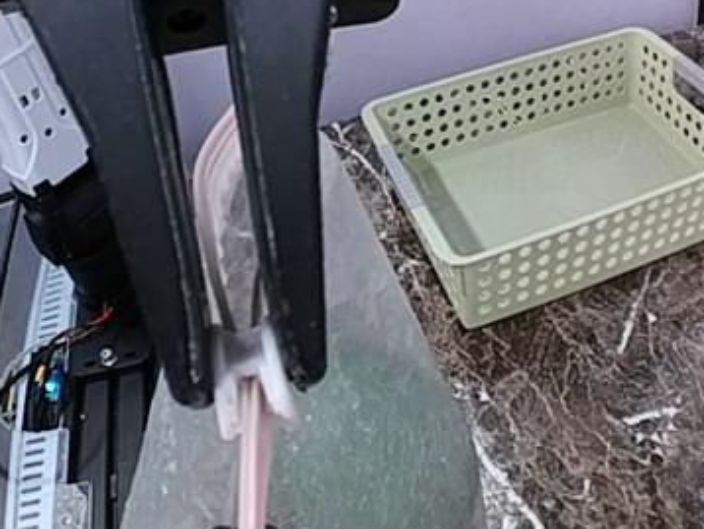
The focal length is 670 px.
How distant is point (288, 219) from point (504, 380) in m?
0.399

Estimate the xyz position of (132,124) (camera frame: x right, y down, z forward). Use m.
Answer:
(-0.025, -0.016, 0.073)

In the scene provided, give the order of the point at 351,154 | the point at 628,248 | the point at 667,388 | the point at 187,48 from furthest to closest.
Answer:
the point at 351,154 → the point at 628,248 → the point at 667,388 → the point at 187,48

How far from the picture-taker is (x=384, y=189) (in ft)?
2.003

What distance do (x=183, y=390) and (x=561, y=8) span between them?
75.7 cm

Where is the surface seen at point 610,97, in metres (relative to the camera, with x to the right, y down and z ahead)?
(0.260, -0.159, 0.623)

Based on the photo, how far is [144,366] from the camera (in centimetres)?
50.2

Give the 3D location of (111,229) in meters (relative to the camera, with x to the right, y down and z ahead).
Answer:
(-0.183, -0.026, 0.490)

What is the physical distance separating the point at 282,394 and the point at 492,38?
2.347ft

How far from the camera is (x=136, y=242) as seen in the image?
7.5 centimetres

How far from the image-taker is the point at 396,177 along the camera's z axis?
19.22 inches

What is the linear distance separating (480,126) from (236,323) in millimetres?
554

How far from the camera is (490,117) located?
60.5cm

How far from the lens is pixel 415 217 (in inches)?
17.99

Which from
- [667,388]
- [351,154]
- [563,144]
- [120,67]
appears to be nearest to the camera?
[120,67]

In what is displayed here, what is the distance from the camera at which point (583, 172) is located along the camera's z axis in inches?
22.71

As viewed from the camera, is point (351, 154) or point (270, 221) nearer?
point (270, 221)

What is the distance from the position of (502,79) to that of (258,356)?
1.810 ft

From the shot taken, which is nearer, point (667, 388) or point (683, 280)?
point (667, 388)

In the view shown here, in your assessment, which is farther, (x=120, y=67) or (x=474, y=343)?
(x=474, y=343)

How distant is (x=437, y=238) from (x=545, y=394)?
12.8cm

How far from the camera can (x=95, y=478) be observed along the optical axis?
44.0cm

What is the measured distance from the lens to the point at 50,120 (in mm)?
413
